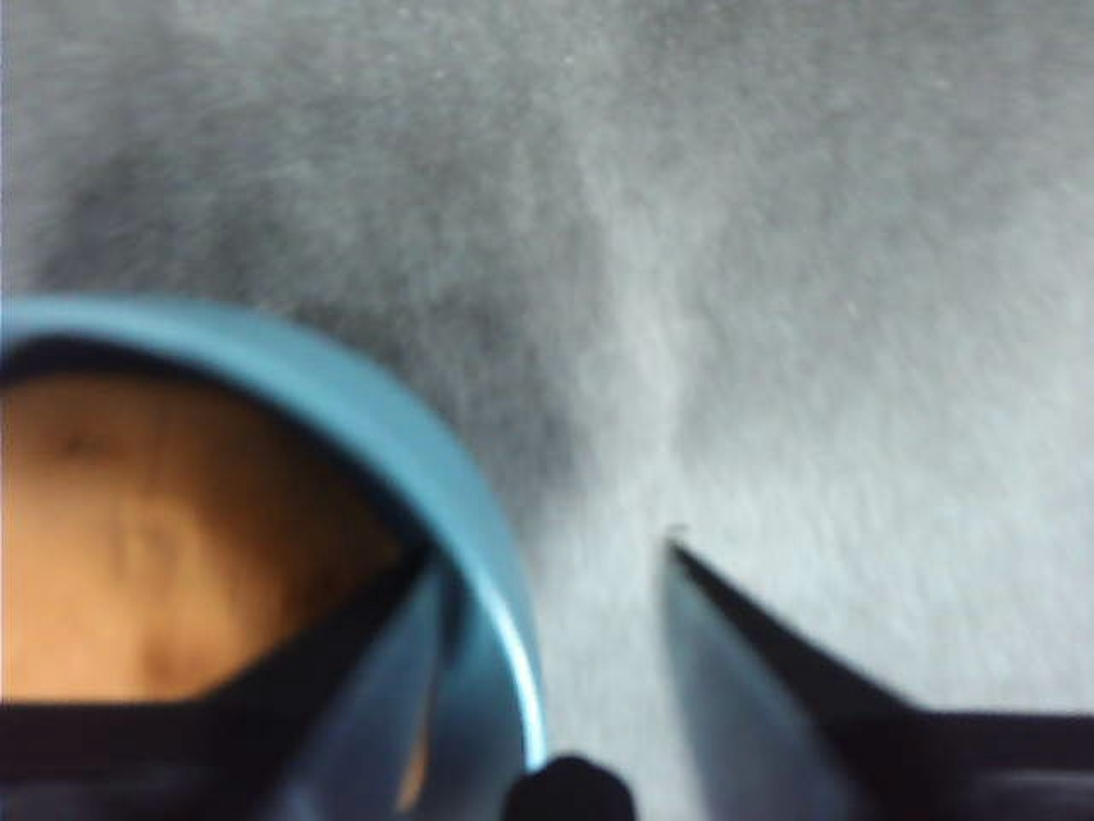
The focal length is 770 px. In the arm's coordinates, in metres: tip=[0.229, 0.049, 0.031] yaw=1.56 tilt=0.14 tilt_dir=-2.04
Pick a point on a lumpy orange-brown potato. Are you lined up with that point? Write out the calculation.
Lumpy orange-brown potato: pixel (180, 534)
Going straight down, the gripper lands at: (560, 556)
Offset right in the image ≈ -0.050 m
Offset up in the image ≈ 0.014 m
Image right, in the arm's axes = (cos(yaw), sin(yaw)) = (cos(1.56), sin(1.56)) = (0.011, 1.000)
Image up, in the arm's axes = (-sin(yaw), cos(yaw)) = (-1.000, 0.011)
Move = offset right × image right + offset up × image up = -0.050 × (0.011, 1.000) + 0.014 × (-1.000, 0.011) = (-0.015, -0.050) m
Goal = tip + move = (0.229, 0.049) + (-0.015, -0.050) = (0.214, -0.001) m
Length of the move = √((-0.015)² + (-0.050)²) = 0.052 m
Lined up (within 0.02 m)? 0.052 ≥ 0.02, so no
